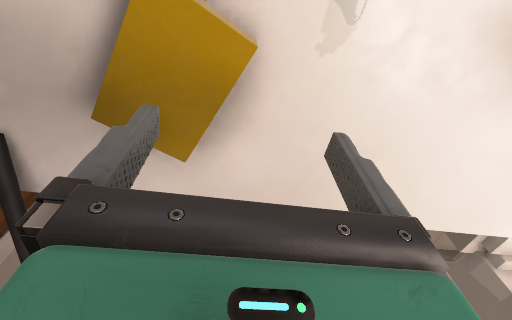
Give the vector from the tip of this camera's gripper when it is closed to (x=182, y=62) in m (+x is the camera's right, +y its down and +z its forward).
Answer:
(-0.052, -0.058, 0.031)

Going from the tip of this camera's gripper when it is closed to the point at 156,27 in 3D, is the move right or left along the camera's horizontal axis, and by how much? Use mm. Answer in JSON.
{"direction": "left", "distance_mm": 66}

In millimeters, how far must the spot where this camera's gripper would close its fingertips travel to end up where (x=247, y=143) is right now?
114

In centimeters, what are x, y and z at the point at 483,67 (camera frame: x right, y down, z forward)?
(21.6, -8.8, 23.7)

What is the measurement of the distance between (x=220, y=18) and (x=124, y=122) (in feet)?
0.40

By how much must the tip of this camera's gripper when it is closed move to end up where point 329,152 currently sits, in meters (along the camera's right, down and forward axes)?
(0.055, 0.013, 0.004)

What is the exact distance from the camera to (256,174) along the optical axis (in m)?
0.30

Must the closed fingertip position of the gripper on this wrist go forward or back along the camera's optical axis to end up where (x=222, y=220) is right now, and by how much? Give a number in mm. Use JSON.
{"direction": "back", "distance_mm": 92}

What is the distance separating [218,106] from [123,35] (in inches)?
3.35

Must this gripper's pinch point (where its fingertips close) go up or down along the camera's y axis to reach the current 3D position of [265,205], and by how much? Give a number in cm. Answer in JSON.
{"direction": "down", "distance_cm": 3.2}

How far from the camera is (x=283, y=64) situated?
0.23m

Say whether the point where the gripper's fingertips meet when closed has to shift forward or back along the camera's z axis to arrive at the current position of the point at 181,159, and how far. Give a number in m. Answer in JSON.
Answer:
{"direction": "forward", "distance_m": 0.084}

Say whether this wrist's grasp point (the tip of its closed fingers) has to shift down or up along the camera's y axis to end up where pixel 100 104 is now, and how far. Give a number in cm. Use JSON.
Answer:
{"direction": "up", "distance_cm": 2.9}

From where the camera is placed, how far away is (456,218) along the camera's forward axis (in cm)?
36.5

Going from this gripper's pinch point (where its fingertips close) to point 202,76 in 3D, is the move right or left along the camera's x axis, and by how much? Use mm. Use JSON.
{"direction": "left", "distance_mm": 38}

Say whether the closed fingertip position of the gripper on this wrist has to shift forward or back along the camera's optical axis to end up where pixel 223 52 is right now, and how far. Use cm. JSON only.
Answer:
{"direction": "forward", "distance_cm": 2.8}

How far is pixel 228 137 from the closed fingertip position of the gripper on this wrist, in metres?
0.11

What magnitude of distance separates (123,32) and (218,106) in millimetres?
86

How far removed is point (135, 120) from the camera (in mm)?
132

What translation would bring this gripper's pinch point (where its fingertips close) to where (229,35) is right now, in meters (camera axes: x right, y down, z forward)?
(-0.014, -0.074, 0.021)
